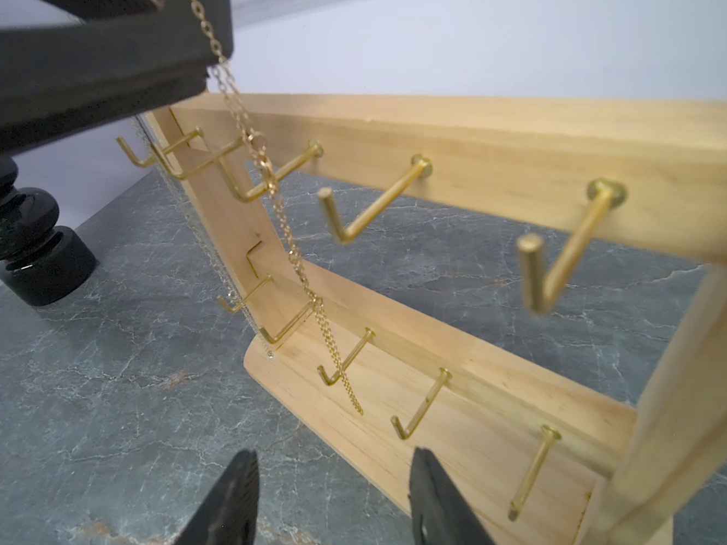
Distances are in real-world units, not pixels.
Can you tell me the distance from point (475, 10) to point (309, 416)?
16.11 inches

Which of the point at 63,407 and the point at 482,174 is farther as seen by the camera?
the point at 63,407

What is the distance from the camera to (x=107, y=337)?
1.136 ft

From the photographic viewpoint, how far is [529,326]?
0.857 feet

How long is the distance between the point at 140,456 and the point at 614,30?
0.530 m

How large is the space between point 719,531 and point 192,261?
43.8cm

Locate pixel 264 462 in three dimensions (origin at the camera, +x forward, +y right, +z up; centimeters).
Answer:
(22.9, -6.3, -11.2)

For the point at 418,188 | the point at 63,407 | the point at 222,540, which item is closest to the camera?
the point at 222,540

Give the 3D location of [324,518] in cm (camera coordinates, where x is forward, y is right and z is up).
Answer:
(20.2, -2.3, -12.5)

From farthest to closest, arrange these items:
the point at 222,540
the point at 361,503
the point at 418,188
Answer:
the point at 361,503 → the point at 418,188 → the point at 222,540

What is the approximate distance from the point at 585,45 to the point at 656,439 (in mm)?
410

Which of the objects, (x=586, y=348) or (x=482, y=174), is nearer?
(x=482, y=174)

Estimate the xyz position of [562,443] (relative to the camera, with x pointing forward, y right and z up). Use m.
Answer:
(0.132, 0.066, -0.053)

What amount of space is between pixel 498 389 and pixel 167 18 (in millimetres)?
142

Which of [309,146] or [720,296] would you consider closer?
[720,296]

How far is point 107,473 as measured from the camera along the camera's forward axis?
0.802ft

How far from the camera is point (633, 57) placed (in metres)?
0.374

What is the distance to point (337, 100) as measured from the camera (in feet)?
0.347

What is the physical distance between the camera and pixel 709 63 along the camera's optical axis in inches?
14.02

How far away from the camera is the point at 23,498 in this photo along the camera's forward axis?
24.3 centimetres

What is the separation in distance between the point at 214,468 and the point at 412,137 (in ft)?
0.767

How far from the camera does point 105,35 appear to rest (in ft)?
0.206

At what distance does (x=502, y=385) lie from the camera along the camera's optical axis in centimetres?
13.7
